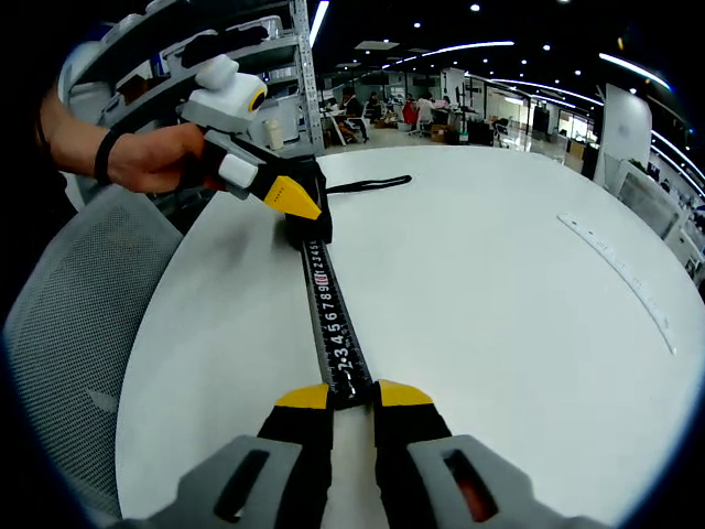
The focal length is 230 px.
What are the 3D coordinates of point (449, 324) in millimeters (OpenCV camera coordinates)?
(68, 39, 158)

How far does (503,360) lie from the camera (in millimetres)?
129

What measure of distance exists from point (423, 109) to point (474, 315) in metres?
5.409

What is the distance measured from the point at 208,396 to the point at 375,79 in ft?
22.331

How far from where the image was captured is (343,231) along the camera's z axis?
0.859 ft

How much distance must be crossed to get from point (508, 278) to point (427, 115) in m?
5.345

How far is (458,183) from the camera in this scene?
0.358m

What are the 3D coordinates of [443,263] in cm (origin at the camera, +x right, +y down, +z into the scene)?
(8.1, -0.7, 20.8)

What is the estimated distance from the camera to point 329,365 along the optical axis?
11.9 centimetres

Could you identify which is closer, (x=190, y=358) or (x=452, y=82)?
(x=190, y=358)

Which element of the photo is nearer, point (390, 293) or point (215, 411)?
point (215, 411)

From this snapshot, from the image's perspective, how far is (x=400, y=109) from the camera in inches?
185.28

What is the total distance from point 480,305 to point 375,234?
0.446 ft

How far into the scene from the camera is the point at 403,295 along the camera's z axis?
0.184 metres

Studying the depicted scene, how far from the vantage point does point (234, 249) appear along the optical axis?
0.847ft

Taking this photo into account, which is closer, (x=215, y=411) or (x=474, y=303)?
(x=215, y=411)

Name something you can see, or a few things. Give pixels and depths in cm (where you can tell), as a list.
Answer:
- white power strip (626, 278)
- case (305, 225): 22.9 cm

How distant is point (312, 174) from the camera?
23.0cm
